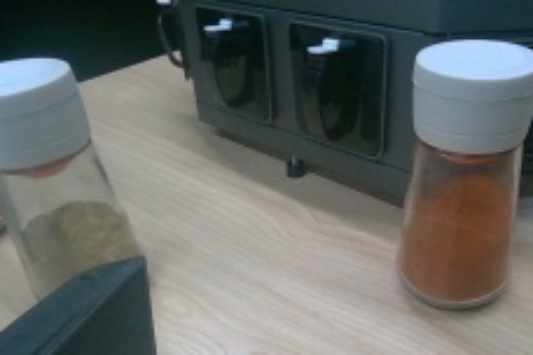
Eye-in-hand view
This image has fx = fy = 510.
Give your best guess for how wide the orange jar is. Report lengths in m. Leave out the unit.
0.053
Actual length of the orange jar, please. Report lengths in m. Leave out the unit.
0.142
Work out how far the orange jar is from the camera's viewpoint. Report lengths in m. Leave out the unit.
0.249
